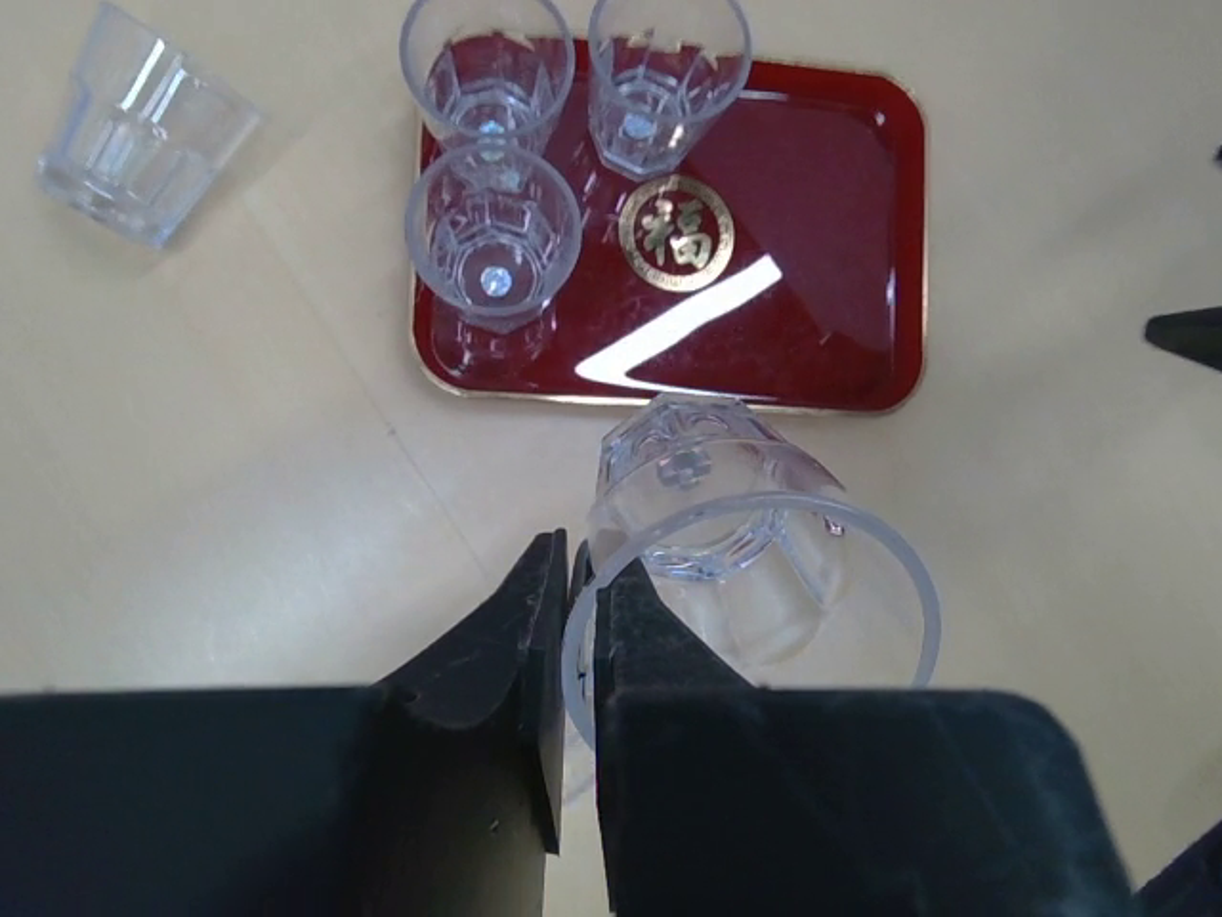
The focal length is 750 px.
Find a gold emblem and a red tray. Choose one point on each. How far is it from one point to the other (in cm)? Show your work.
Gold emblem: pixel (676, 224), depth ≈ 35.6 cm
Red tray: pixel (804, 180), depth ≈ 36.7 cm
Offset across the image ≈ 6.9 cm
Depth offset = 36.7 - 35.6 = 1.1 cm
Total distance = sqrt(offset across the image^2 + depth offset^2) = sqrt(6.9^2 + 1.1^2) = 7.0 cm
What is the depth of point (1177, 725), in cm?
38.8
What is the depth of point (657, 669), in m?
0.082
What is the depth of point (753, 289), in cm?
36.1
